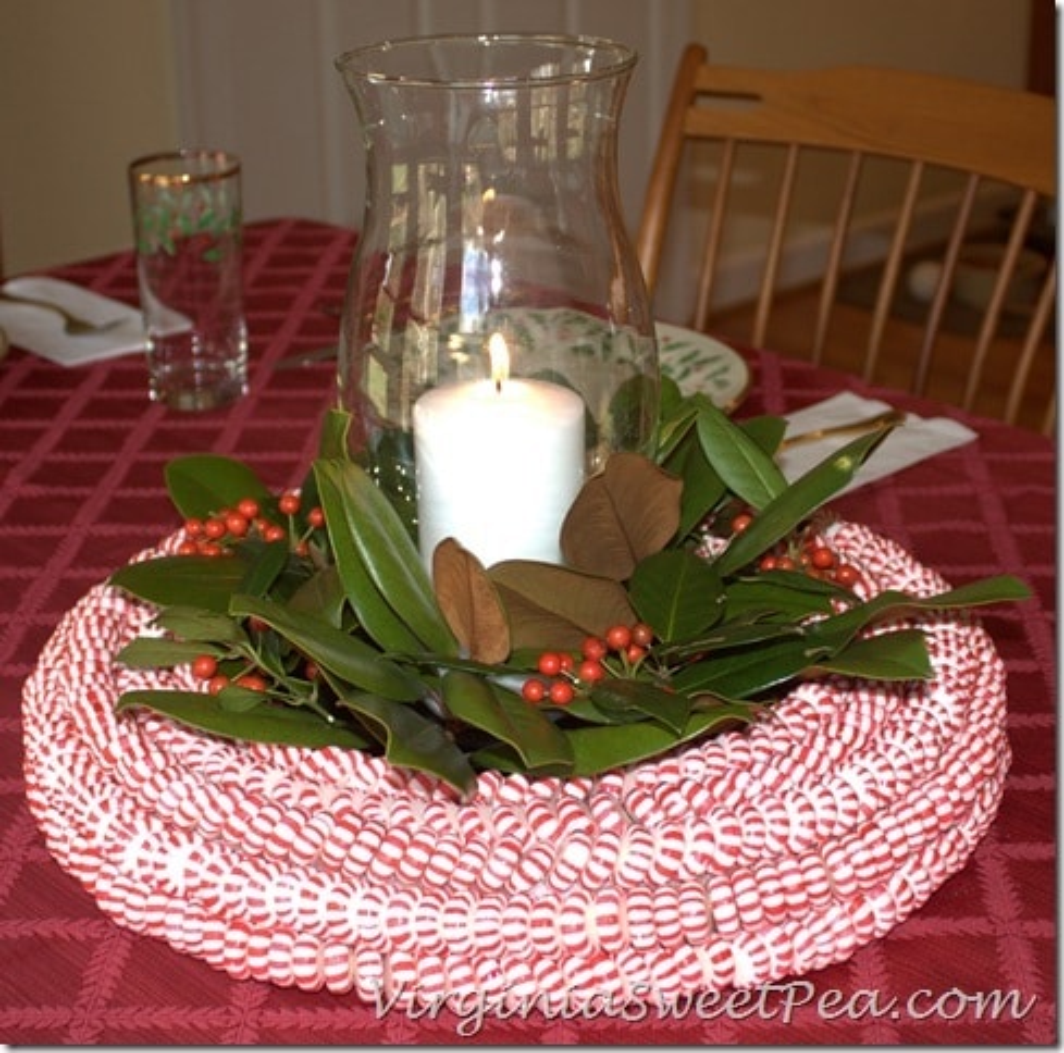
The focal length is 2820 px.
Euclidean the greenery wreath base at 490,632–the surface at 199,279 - 83 cm
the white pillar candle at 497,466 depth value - 136 cm
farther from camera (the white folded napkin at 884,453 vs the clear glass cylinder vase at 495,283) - the white folded napkin
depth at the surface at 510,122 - 137 cm
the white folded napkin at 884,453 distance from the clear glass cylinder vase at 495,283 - 58 cm
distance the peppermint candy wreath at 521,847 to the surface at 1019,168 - 121 cm
